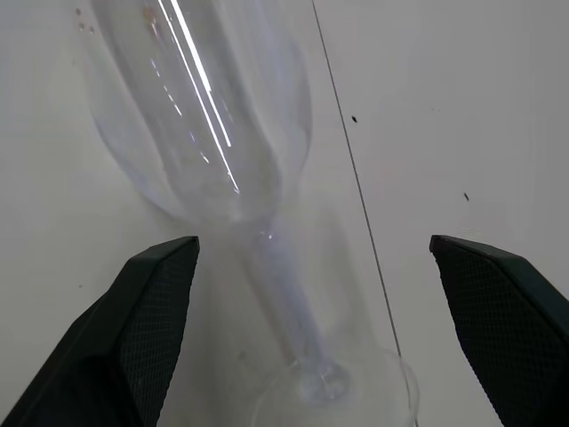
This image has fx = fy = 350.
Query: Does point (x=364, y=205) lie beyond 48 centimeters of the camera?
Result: no
